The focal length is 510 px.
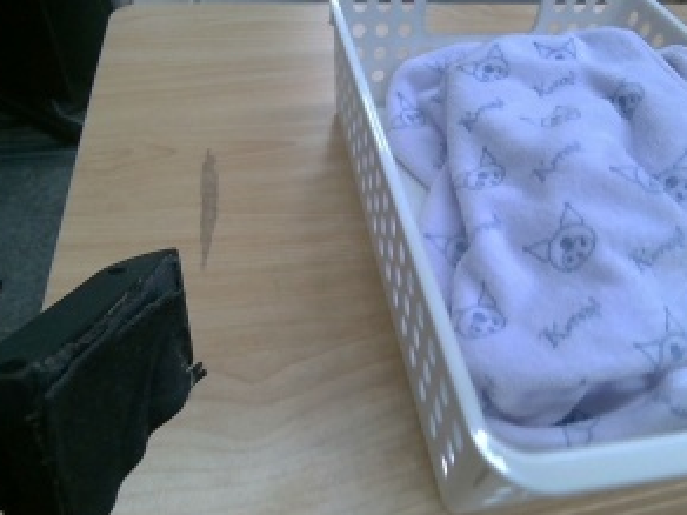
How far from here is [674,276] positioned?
19.9 centimetres

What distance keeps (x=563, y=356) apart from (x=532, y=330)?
0.02 metres

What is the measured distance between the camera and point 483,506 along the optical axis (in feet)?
0.59

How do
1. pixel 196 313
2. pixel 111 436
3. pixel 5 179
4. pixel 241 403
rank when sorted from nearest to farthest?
pixel 111 436, pixel 241 403, pixel 196 313, pixel 5 179

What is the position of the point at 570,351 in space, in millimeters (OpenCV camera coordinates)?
(86, 36, 187)

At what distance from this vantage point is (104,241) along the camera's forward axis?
271mm

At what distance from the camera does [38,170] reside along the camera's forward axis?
1229mm

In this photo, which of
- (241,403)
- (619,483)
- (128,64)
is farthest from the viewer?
(128,64)

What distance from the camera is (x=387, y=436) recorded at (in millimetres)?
209

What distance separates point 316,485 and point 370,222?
125mm

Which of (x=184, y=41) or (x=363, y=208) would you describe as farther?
(x=184, y=41)

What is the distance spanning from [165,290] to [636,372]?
0.17 metres

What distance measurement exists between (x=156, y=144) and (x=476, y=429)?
0.27 metres

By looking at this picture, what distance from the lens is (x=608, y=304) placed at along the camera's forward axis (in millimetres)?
191

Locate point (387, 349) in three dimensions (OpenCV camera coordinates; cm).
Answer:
(2.1, 4.2, 23.5)

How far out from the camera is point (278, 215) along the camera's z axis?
0.29 meters

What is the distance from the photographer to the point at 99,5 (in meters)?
1.23

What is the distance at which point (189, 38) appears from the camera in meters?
0.40

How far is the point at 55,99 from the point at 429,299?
1366 millimetres

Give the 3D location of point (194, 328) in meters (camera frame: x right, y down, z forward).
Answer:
(-0.067, 0.032, 0.237)

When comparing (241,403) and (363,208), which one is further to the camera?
(363,208)

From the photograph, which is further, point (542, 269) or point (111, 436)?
point (542, 269)

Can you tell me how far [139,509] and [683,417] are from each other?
20.3 cm
